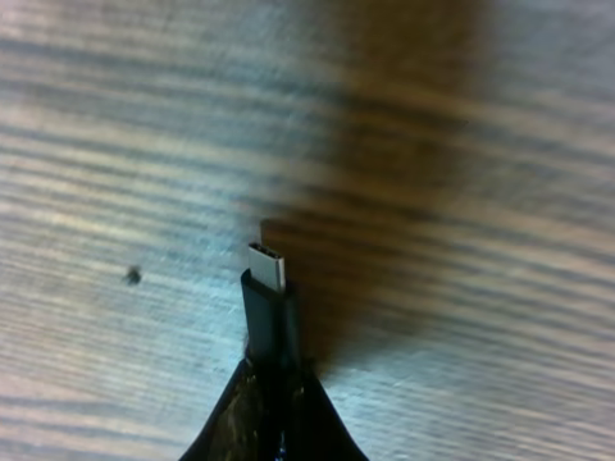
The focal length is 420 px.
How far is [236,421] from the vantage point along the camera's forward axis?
6.3cm

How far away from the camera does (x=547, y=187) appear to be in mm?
70

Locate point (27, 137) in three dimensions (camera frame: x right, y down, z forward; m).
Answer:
(-0.053, -0.017, 0.075)

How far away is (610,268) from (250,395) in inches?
2.63

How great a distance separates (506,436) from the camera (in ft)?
0.325

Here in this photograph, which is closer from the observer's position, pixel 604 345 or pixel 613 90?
pixel 613 90

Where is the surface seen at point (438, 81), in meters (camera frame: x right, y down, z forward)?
(0.020, -0.022, 0.063)

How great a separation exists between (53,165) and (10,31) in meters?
0.024

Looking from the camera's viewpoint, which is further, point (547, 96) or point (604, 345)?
point (604, 345)

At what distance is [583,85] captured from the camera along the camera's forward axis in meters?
0.062

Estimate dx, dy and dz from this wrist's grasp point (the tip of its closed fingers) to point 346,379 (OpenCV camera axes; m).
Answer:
(0.014, 0.000, 0.001)

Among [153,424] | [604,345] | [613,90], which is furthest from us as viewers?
[153,424]

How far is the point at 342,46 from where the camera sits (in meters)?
0.062

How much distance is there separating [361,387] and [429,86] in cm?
6.7

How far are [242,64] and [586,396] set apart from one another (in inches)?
3.78

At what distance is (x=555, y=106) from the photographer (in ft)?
0.208

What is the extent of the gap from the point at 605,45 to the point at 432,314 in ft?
0.171

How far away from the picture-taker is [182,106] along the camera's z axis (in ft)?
0.226

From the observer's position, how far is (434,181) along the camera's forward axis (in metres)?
0.071

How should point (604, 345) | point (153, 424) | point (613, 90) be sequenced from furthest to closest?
1. point (153, 424)
2. point (604, 345)
3. point (613, 90)

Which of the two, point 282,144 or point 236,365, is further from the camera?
point 236,365

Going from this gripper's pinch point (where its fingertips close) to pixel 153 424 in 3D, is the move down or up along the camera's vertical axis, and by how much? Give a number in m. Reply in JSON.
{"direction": "down", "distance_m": 0.020}

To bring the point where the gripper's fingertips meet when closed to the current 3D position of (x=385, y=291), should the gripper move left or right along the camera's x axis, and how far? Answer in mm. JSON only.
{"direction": "right", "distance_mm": 20}

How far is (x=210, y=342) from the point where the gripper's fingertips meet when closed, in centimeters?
1.9

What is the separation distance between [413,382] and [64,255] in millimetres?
82

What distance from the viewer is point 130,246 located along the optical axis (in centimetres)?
8.4

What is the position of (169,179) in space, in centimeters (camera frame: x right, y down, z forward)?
(-2.6, -0.9, 7.6)
